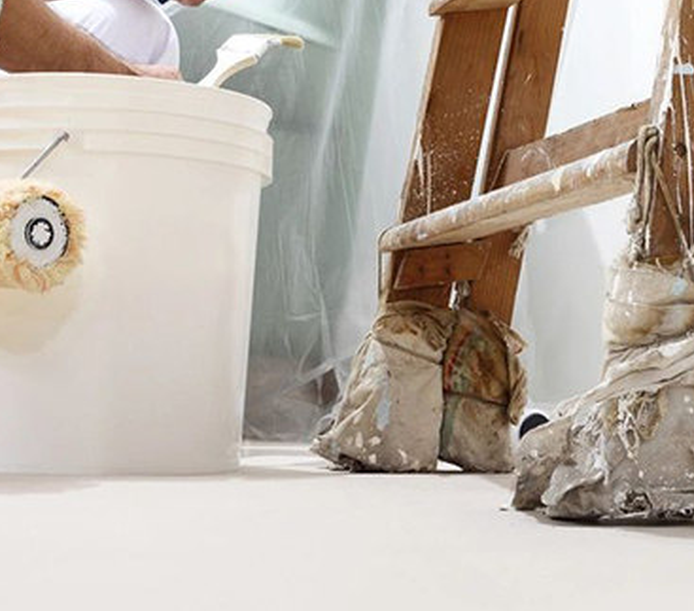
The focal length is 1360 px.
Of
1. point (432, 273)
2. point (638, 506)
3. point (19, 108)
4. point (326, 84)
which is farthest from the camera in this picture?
point (326, 84)

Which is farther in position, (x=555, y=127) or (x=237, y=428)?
(x=555, y=127)

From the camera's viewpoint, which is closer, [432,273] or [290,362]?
[432,273]

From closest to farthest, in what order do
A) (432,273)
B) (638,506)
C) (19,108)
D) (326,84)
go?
(638,506)
(19,108)
(432,273)
(326,84)

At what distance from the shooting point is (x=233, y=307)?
1.24 m

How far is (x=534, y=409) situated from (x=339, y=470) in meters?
0.47

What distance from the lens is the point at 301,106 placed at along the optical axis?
5.77ft

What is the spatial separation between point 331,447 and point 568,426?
39 centimetres

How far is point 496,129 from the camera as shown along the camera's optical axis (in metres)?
1.39

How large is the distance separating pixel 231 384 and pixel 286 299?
497mm

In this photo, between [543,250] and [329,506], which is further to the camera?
[543,250]

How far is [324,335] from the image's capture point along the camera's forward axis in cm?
174

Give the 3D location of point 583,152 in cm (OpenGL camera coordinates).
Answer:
(21, 13, -120)

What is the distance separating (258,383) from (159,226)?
60cm

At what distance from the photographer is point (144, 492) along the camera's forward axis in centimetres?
104

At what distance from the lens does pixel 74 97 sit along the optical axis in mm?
1143

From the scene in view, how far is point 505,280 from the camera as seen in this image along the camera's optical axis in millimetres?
1385

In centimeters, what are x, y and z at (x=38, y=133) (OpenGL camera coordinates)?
(-27, 15, -115)

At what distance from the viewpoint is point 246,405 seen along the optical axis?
5.77 feet

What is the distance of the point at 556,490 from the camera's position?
0.93 meters

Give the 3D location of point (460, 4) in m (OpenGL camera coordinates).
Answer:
(0.11, 0.30, -1.34)

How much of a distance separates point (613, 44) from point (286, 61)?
0.43 metres

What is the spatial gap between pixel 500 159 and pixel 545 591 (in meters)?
0.77
